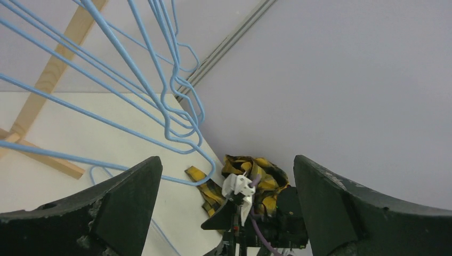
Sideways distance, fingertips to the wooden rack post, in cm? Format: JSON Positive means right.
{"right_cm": -21.6}

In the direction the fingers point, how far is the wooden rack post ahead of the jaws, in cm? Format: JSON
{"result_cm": 24.0}

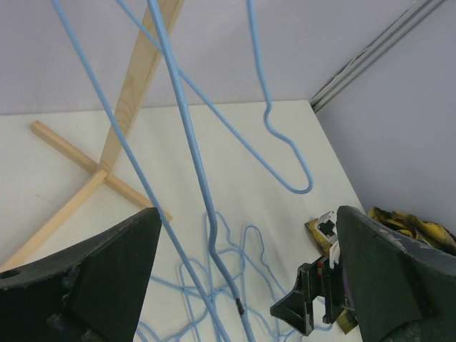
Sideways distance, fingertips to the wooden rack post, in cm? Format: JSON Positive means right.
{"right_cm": -10.1}

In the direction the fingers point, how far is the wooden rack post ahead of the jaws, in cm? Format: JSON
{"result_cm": 19.8}

